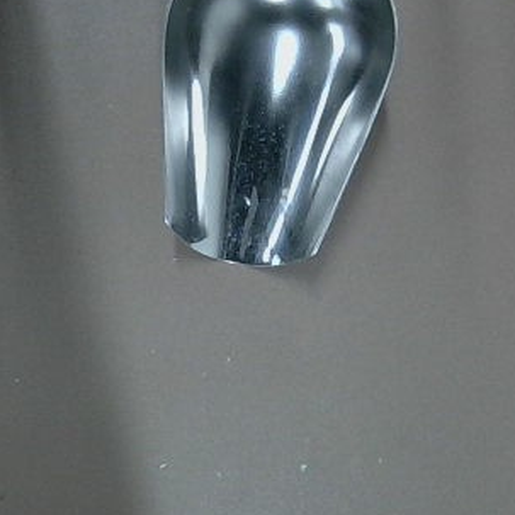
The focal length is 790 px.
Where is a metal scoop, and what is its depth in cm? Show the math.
Pixel: (279, 31)
Endpoints: (164, 67), (393, 67)
Size in pixels = 393 - 164 = 229 px
Actual size ≈ 9.6 cm
Depth = focal length · actual size / size in pixels = 790 · 9.6 / 229 = 33.1 cm
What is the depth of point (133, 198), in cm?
36.6
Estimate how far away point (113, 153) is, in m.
0.36
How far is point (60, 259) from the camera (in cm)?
36.8
